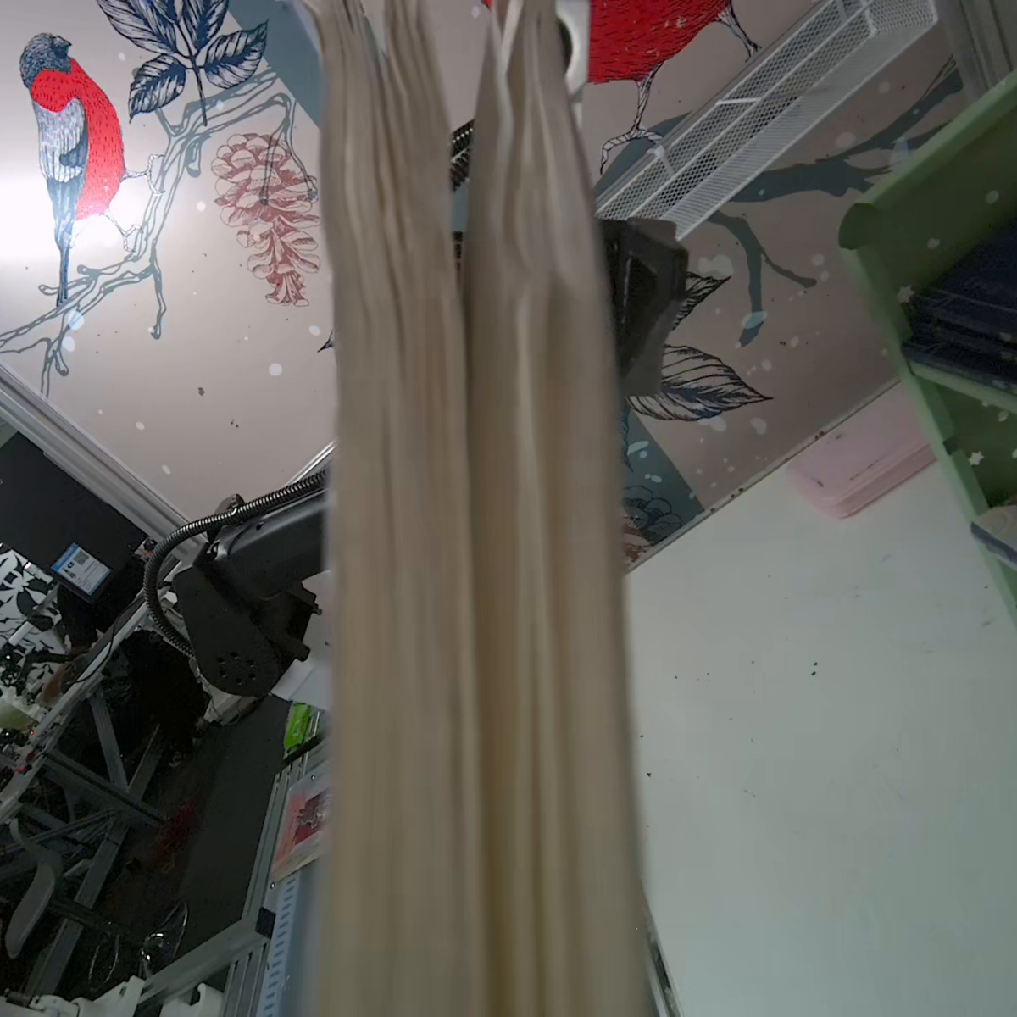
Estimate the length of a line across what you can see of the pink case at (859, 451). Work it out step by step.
Real size ≈ 8.6 cm
Edges: (841, 424), (886, 490)
Size in the image = √((886 − 841)² + (490 − 424)²) = 80 px
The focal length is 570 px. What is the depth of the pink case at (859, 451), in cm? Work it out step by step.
Depth = focal length × real size ÷ size in the image = 570 × 8.6 ÷ 80 = 61.3 cm
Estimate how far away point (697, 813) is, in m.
0.509
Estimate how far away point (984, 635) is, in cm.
44.7
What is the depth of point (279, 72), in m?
0.581
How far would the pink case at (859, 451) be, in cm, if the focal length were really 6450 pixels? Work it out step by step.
Depth = focal length × real size ÷ size in the image = 6450 × 8.6 ÷ 80 = 693.4 cm
